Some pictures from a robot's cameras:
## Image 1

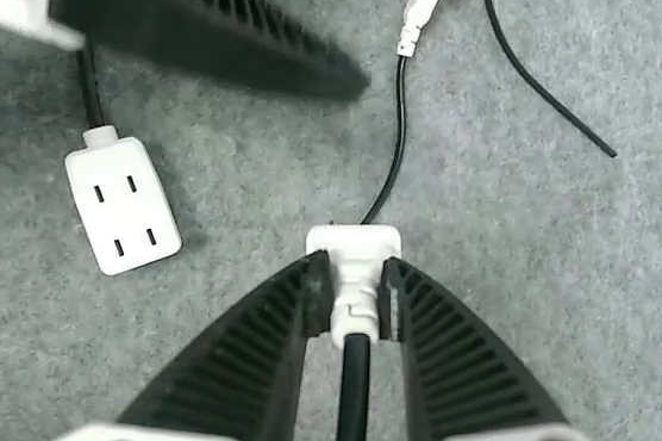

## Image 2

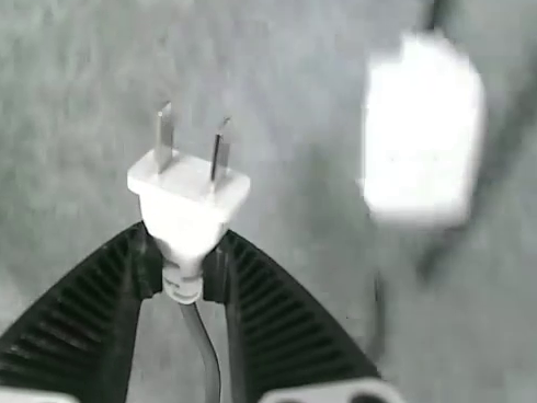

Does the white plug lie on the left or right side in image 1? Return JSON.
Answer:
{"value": "left"}
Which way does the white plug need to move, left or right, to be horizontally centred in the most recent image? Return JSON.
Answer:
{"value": "left"}
